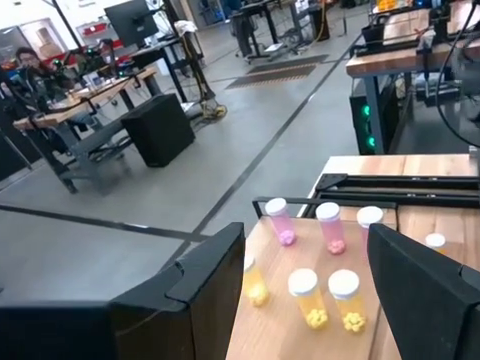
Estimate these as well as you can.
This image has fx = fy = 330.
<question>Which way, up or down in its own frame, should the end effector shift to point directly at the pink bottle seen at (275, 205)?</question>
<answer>down</answer>
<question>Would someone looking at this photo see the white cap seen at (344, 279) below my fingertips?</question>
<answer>yes</answer>
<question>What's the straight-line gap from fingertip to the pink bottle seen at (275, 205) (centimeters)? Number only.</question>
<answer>29.0</answer>
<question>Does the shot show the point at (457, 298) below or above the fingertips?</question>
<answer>below</answer>
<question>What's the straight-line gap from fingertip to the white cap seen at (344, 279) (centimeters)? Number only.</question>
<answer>18.4</answer>
